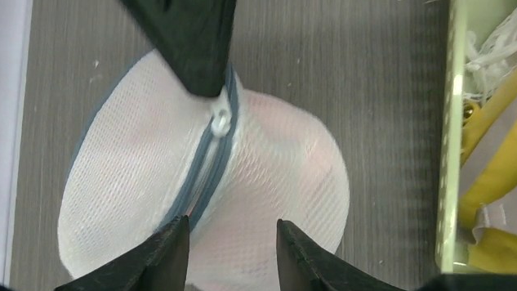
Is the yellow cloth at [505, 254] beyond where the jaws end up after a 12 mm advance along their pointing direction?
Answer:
Yes
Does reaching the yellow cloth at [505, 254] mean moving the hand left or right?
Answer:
right
